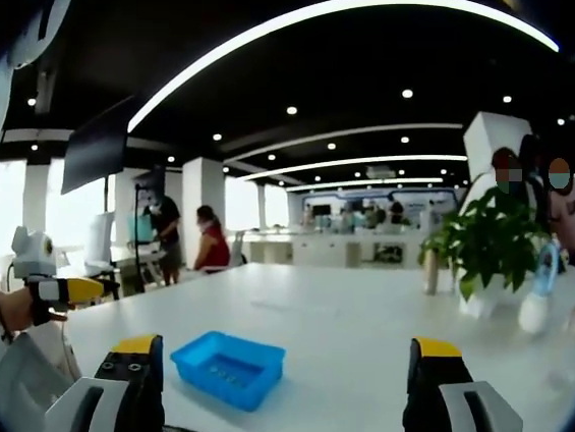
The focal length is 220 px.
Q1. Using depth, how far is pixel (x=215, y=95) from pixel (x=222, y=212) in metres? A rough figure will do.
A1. 2.5 m.

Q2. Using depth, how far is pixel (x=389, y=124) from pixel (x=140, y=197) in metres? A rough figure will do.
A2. 3.7 m.

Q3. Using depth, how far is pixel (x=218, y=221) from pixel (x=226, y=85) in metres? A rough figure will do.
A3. 1.8 m.

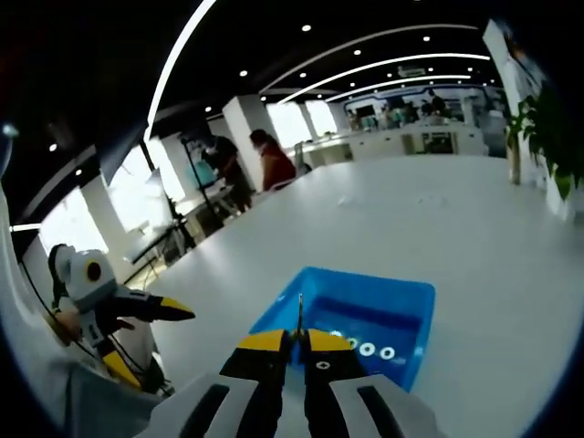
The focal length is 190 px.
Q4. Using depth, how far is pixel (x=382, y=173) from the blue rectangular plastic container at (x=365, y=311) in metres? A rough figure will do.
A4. 0.6 m.

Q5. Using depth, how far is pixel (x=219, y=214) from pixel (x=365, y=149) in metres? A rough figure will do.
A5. 2.2 m.

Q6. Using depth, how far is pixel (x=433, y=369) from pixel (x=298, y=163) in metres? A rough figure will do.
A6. 2.0 m.

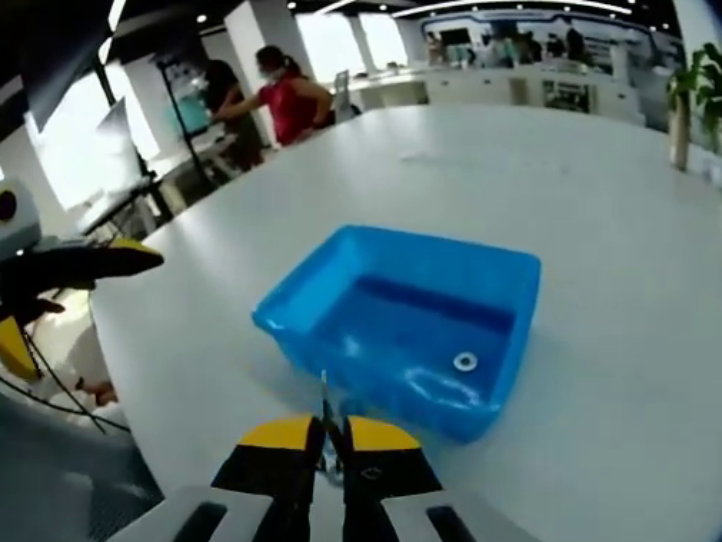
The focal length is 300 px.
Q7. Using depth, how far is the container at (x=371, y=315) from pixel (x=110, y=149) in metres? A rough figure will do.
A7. 0.9 m.

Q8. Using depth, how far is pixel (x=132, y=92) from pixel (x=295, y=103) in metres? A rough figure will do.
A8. 3.2 m.

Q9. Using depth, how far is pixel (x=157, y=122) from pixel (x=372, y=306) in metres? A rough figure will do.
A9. 4.5 m.

